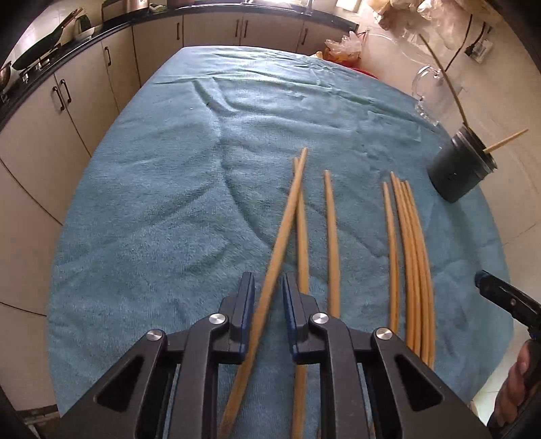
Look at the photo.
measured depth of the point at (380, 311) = 13.4 cm.
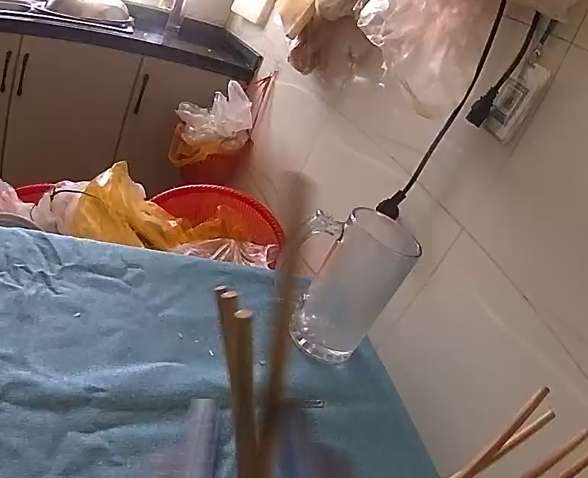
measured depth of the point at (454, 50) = 56.9 cm.
